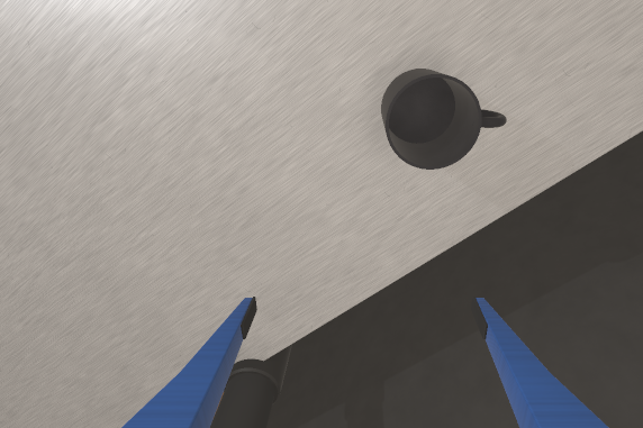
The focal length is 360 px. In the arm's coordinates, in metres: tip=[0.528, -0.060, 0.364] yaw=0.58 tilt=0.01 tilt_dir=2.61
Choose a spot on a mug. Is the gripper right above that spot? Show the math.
Mug: at (433, 118)
Spot straight below the gripper: (364, 131)
Gap right in the image ≈ 0.081 m
Gap up in the image ≈ 0.016 m
Image right, in the arm's axes = (cos(yaw), sin(yaw)) = (cos(0.58), sin(0.58)) = (0.836, 0.548)
Image up, in the arm's axes = (-sin(yaw), cos(yaw)) = (-0.548, 0.836)
Move = gap right × image right + gap up × image up = 0.081 × (0.836, 0.548) + 0.016 × (-0.548, 0.836) = (0.059, 0.058) m
Goal = tip + move = (0.528, -0.060) + (0.059, 0.058) = (0.587, -0.002) m
Length of the move = √(0.059² + 0.058²) = 0.083 m
Lined up (within 0.02 m)? 0.083 ≥ 0.02, so no
